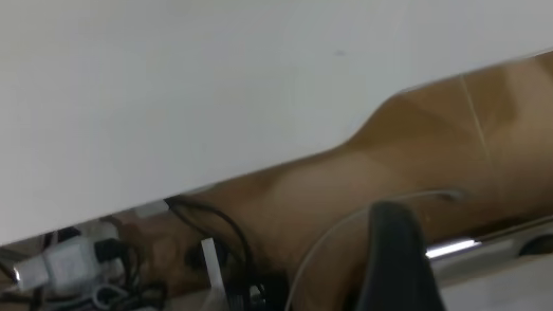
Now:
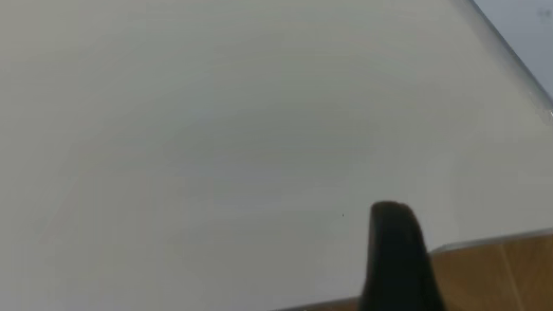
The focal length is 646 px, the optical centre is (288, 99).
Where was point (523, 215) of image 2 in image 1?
[483, 48]
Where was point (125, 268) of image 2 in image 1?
[67, 150]
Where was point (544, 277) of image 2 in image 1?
hidden
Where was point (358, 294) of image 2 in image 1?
on the gripper
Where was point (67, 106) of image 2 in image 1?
out of view
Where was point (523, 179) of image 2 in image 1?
[483, 9]
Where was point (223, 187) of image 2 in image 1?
[161, 53]
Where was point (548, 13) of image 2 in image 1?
out of view
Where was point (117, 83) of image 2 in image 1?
out of view
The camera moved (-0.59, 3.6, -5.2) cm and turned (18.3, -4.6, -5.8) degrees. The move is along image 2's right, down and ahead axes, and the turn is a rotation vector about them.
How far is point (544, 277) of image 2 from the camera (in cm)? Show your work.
Same point in image 1: hidden, so can't triangulate
Depth ≈ 135.9 cm
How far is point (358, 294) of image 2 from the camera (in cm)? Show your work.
Same point in image 1: it moves with the camera, so can't triangulate
Depth ≈ 9.3 cm
